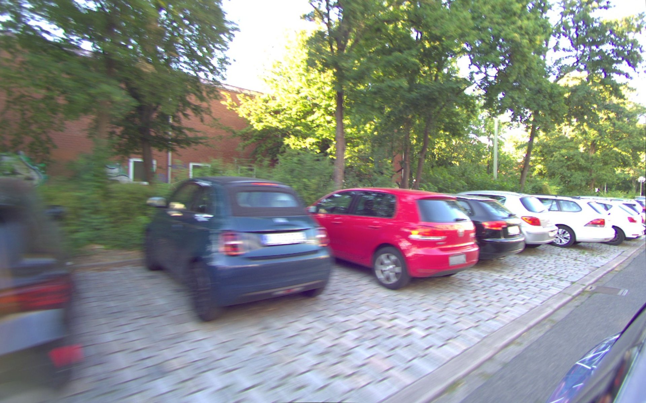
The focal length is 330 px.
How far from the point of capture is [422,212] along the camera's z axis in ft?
16.0

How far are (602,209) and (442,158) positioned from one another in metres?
30.8

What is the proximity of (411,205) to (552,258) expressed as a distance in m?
5.26

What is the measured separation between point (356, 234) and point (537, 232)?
5304 mm

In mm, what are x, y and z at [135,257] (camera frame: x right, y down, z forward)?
(-3153, 998, 5761)

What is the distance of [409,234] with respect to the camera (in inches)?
190

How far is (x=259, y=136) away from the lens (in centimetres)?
2311

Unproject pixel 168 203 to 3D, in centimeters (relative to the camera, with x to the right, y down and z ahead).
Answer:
(-223, 8, 495)

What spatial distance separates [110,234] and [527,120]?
13106 mm

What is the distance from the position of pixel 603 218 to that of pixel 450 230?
735 centimetres

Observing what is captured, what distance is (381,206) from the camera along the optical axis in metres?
5.34

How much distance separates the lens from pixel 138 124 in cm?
1256

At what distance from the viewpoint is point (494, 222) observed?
21.0 feet

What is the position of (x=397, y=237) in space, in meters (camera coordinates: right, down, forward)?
(1.18, 0.58, 4.96)

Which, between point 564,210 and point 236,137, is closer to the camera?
point 564,210

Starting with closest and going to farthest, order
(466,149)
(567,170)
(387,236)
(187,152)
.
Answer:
(387,236)
(187,152)
(567,170)
(466,149)

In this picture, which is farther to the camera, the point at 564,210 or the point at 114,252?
the point at 564,210

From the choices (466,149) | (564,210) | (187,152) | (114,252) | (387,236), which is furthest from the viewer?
(466,149)

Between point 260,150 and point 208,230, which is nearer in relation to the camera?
point 208,230

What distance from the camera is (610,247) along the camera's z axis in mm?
10171

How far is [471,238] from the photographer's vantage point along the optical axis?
5.28 meters

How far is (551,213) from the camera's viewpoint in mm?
8654

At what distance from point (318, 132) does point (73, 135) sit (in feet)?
47.4
